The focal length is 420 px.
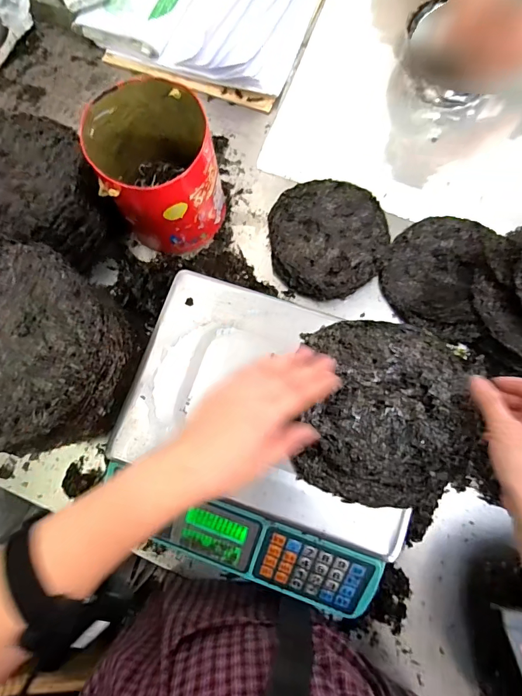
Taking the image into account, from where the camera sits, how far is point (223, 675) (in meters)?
0.336

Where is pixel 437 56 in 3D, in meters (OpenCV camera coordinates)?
(0.310, -0.511, 0.739)

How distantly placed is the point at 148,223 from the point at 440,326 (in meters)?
0.456

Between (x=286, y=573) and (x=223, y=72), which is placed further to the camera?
(x=223, y=72)

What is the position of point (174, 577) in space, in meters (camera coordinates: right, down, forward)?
(-0.117, 0.309, 0.568)

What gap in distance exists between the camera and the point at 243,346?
0.483 meters

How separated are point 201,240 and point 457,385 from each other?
1.469 feet

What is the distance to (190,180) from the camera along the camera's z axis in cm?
54.8

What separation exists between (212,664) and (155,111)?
0.654 meters

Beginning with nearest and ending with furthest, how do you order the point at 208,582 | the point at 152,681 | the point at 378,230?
the point at 152,681, the point at 208,582, the point at 378,230

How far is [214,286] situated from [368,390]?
0.211 meters

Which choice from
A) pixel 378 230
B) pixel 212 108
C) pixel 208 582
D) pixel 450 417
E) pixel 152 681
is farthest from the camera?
pixel 212 108

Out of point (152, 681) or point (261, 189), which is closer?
point (152, 681)

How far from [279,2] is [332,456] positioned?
79.1cm

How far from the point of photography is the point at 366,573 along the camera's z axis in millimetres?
454

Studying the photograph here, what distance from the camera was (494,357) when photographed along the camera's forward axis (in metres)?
0.619

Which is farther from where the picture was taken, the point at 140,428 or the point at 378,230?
the point at 378,230

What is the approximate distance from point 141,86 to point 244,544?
58.8 centimetres

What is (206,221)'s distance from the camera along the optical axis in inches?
25.58

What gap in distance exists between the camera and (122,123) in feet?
1.990

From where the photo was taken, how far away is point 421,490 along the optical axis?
0.424 metres

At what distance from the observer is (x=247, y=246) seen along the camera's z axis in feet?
2.272

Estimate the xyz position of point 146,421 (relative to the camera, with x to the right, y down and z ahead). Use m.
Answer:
(-0.127, 0.081, 0.465)
